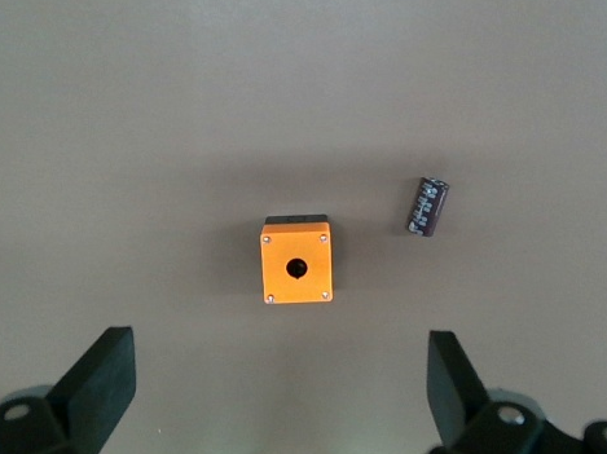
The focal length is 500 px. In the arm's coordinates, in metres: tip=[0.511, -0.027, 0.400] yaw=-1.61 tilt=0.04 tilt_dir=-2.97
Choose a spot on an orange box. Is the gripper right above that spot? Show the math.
Orange box: at (298, 264)
Going straight down, the gripper lands at: (302, 158)
Gap right in the picture ~ -0.007 m
Gap up in the picture ~ -0.109 m
Picture right, in the arm's axes = (cos(yaw), sin(yaw)) = (cos(-1.61), sin(-1.61)) = (-0.039, -0.999)
Picture up, in the arm's axes = (-sin(yaw), cos(yaw)) = (0.999, -0.039)
Move = gap right * picture right + gap up * picture up = -0.007 * (-0.039, -0.999) + (-0.109) * (0.999, -0.039) = (-0.109, 0.011) m
New position = tip + move = (0.511, -0.027) + (-0.109, 0.011) = (0.402, -0.016) m
Distance to move = sqrt((-0.109)**2 + 0.011**2) = 0.110 m
Lined up (within 0.02 m)? 0.110 >= 0.02, so no
